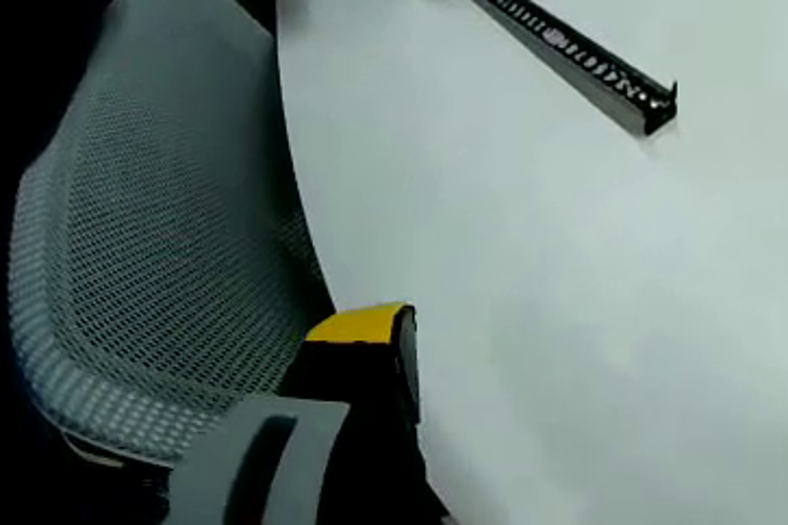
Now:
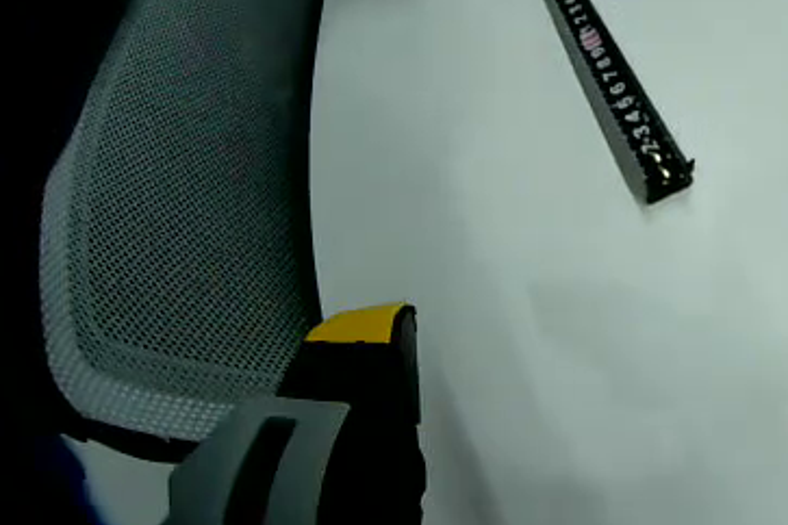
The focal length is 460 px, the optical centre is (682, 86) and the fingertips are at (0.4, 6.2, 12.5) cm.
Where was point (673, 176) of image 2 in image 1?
[662, 106]
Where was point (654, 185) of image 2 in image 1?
[650, 119]
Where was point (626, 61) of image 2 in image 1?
[591, 41]
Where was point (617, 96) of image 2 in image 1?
[592, 67]
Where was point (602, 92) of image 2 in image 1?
[579, 69]
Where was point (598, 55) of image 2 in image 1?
[564, 45]
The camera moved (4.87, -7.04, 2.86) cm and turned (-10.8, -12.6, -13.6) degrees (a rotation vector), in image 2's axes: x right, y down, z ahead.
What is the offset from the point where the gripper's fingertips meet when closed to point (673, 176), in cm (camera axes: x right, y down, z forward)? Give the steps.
Same point in image 1: (662, 106)
Lens distortion: small
Corrected for the turn = (662, 106) rotated by (10.8, 12.6, 13.6) degrees = (770, 26)
Disparity in y = 26 - 176 = -150 px
Pixels from centre = 26 - 86 = -60 px
Depth = (focal length * move down - pixels from centre * move ahead) / disparity = (460 * (-7.04) - (-60) * 2.86) / (-150) = (-3238.4 - (-171.6)) / (-150) = -3066.8 / (-150) = 20.4 cm
Right of the camera = (x - centre x) * depth / focal length = (673 - 682) * 20.4 / 460 = -0.4 cm
Down from the camera = (y - centre y) * depth / focal length = (176 - 86) * 20.4 / 460 = 4.0 cm
From the fingertips = (right, down, depth) - fingertips = (-0.4, 4.0, 20.4) - (0.4, 6.2, 12.5) = (-0.8, -2.2, 7.9) cm
Between the fingers? no
